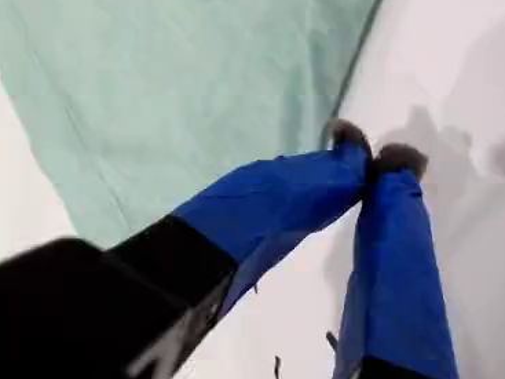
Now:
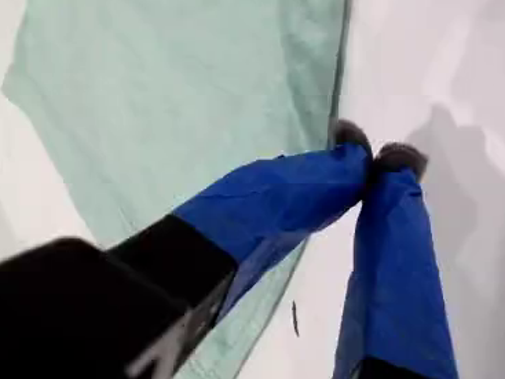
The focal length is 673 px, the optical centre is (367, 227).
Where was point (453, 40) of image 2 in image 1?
[500, 44]
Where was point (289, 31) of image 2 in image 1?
out of view
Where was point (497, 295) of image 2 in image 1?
[494, 311]
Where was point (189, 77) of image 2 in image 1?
[194, 1]
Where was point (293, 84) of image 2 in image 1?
[314, 42]
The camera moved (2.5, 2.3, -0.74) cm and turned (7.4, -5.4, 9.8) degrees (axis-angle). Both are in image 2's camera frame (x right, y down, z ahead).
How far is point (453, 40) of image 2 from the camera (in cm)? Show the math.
Same point in image 1: (500, 44)
Lens distortion: small
With the camera's turn undone = (500, 44) rotated by (-7.4, 5.4, -9.8) degrees = (536, 107)
Disparity in x = 536 - 453 = 83 px
Pixels from centre = 536 - 367 = 169 px
Depth = (focal length · move right - pixels from centre · move ahead) / disparity = (673 · 2.5 - 169 · (-0.74)) / 83 = (1682.5 - (-125.06)) / 83 = 1807.56 / 83 = 21.8 cm
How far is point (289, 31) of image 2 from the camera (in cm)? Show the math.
Same point in image 1: out of view, so can't triangulate
Depth ≈ 27.3 cm
